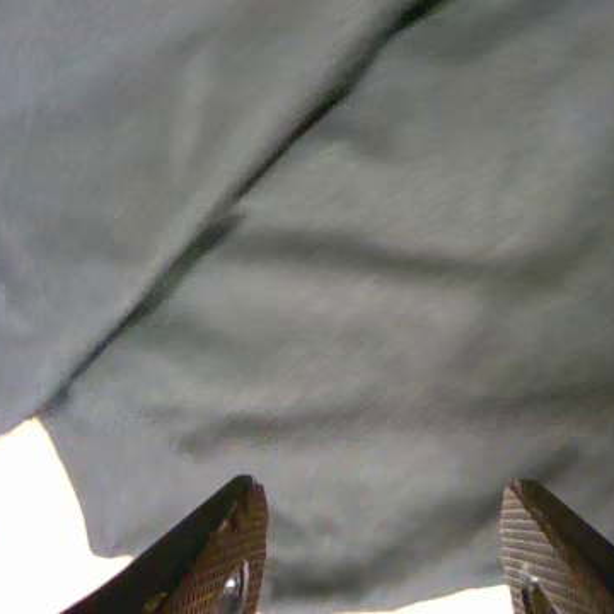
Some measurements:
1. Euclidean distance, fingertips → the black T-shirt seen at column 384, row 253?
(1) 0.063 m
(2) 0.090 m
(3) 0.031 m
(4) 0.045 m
(2) 0.090 m
